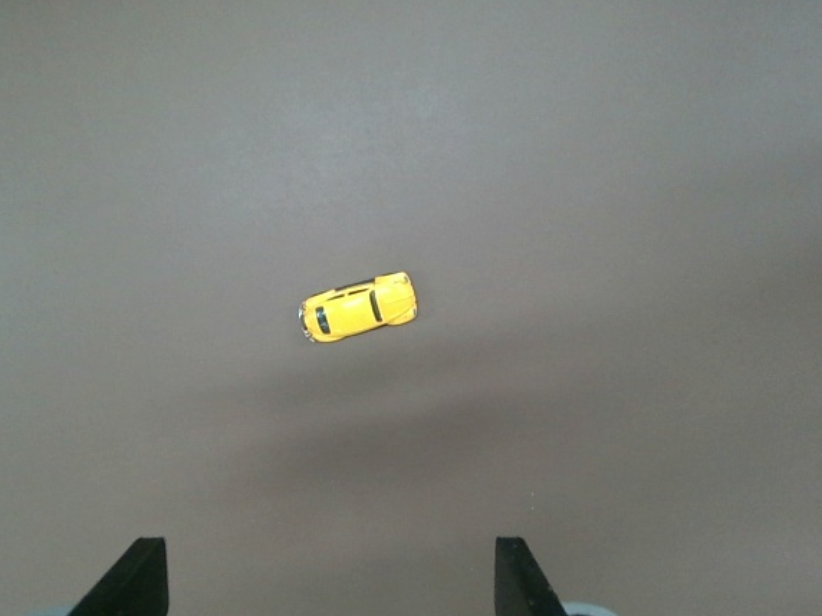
**From the fingertips, how far forward (along the gripper axis) is the car at pixel 336,315?**
Roughly 13.6 inches.

**pointing line of jaws within 0.94 inches of the car at pixel 336,315
True or false?**
False.

